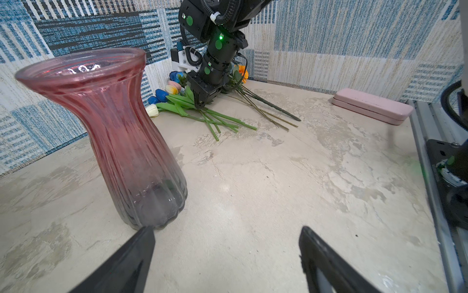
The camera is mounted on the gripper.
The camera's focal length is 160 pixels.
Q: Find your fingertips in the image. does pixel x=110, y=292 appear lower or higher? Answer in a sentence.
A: Pixel x=110, y=292 is lower in the image.
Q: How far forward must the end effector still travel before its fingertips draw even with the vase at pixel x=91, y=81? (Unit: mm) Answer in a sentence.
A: Ignoring sideways offset, the vase is ahead of the fingertips along the gripper's pointing direction by 69 mm.
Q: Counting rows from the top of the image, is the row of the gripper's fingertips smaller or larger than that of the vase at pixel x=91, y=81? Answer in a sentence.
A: The row number is larger for the gripper's fingertips.
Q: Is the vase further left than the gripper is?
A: yes
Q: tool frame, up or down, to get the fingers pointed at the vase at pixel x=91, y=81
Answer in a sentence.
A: In the gripper's frame, pointing straight at the vase at pixel x=91, y=81 requires the gripper to move up.
